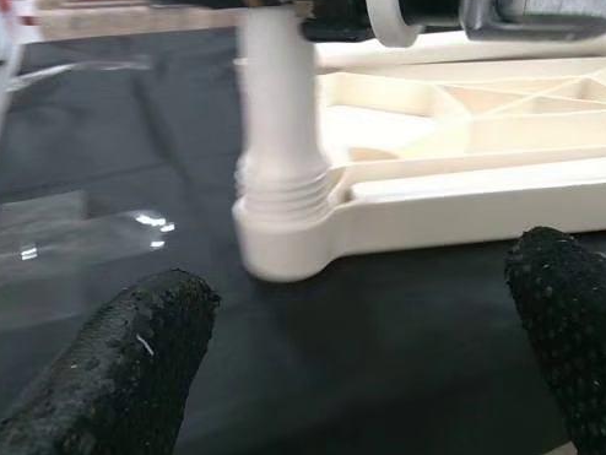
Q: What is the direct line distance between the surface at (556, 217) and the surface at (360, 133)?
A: ~17 cm
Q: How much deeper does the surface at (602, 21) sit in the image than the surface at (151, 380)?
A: ~10 cm
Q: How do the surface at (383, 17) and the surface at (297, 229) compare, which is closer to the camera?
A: The surface at (383, 17)
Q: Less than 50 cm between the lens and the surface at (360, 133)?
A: Yes
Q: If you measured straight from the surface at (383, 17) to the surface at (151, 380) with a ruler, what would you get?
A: ~17 cm
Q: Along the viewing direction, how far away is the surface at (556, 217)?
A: ~29 cm
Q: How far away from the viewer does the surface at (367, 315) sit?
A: ~25 cm
